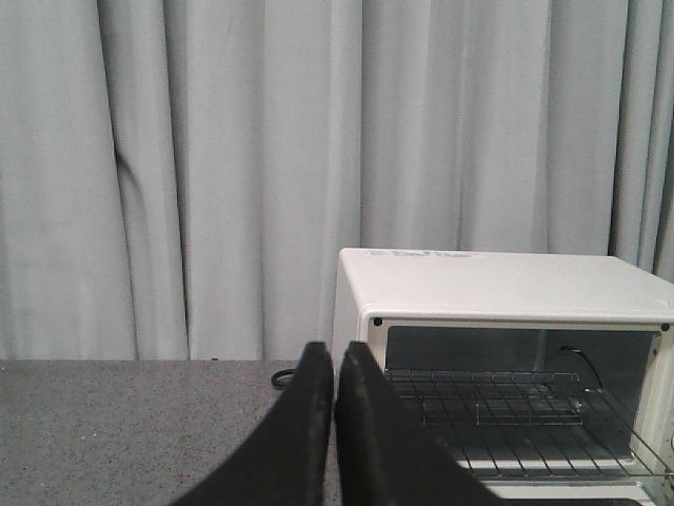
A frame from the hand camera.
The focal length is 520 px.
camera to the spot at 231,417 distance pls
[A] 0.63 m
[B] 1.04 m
[A]
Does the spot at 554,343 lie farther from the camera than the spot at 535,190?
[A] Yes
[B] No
[B]
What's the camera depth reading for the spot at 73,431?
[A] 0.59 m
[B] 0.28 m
[A]
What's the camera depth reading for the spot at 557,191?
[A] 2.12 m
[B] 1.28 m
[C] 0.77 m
[C]
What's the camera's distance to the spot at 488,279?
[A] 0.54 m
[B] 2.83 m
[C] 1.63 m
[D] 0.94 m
[A]
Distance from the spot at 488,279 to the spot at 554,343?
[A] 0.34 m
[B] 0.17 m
[B]
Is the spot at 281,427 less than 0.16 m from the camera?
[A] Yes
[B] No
[A]
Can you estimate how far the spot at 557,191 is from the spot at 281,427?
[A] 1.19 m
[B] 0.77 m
[B]
